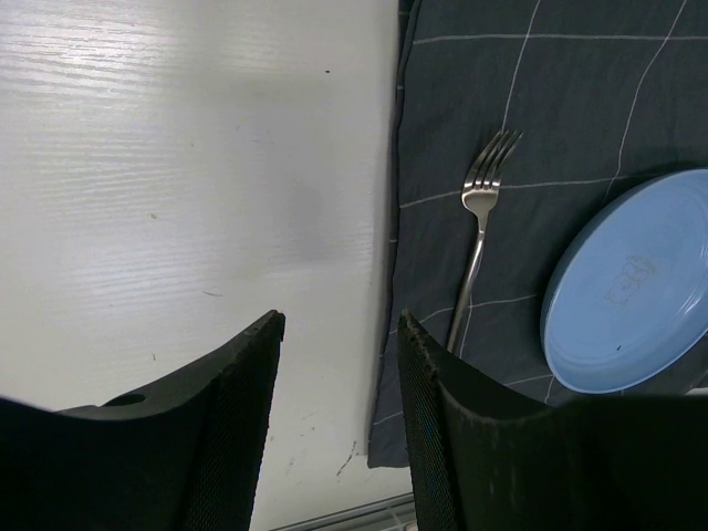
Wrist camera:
<question>How far is the fork at pixel 480,188 from me, looking through this camera, in inches? Number only.</question>
<answer>10.8</answer>
<question>Relative to the gripper, how far over to the left or right is the fork at pixel 480,188, in inches?</question>
<answer>3.3 to the right</answer>
